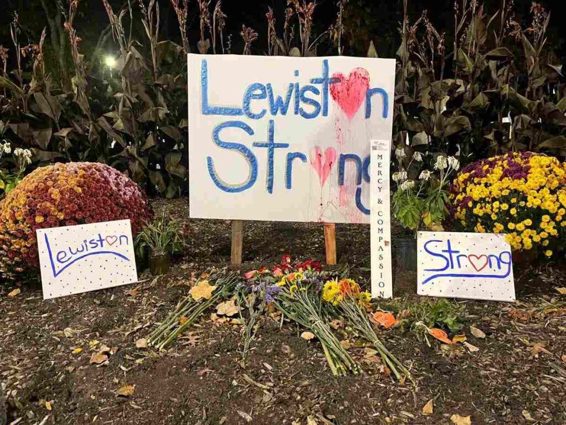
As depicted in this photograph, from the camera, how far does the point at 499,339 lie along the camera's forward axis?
2176 millimetres

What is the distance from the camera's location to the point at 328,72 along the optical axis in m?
2.73

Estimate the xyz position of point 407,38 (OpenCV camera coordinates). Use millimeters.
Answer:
(1263, -1762, 4855)

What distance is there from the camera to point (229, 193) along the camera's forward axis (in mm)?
2869

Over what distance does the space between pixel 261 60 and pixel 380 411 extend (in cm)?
194

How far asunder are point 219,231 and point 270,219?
902mm

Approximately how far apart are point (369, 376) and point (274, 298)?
639 millimetres

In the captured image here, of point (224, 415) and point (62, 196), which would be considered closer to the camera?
point (224, 415)

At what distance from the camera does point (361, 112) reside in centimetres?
275

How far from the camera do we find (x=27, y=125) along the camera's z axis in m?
4.24

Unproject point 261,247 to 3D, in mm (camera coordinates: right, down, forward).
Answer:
(-148, 240, 3326)

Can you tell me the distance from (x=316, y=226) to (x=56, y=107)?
2.55 meters

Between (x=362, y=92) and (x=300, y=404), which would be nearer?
(x=300, y=404)

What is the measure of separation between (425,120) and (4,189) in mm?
3411

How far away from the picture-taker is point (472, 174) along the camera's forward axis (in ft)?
9.37

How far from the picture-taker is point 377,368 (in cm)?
194

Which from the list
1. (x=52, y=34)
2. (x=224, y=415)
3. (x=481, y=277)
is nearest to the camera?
(x=224, y=415)

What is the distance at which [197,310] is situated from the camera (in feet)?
7.66

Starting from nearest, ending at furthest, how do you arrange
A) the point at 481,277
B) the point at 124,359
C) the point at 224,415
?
the point at 224,415 → the point at 124,359 → the point at 481,277

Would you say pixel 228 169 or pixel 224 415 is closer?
pixel 224 415

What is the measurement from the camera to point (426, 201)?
114 inches

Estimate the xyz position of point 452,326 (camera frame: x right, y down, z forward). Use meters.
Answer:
(0.77, 0.52, 2.18)

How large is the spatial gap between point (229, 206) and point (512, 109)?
99.4 inches
